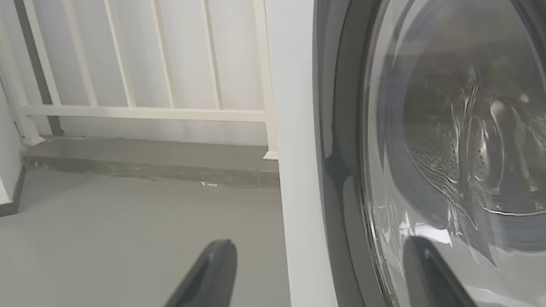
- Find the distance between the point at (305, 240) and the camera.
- 58.3 centimeters
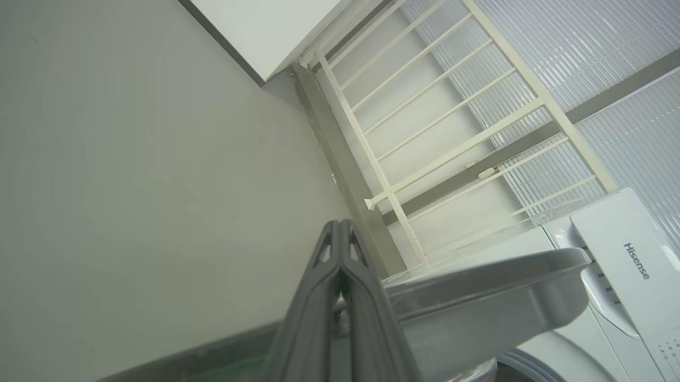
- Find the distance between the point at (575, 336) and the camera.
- 36.2 centimeters
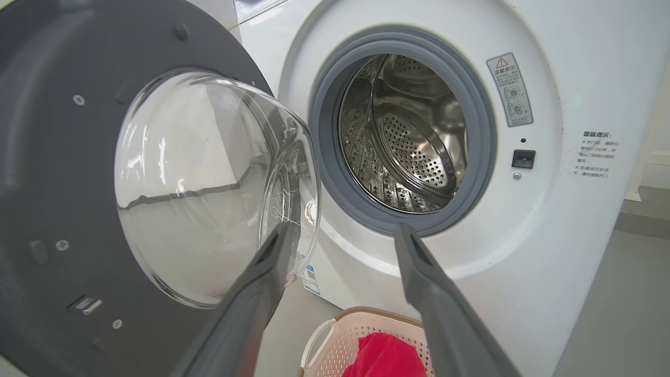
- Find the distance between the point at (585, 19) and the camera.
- 21.4 centimeters
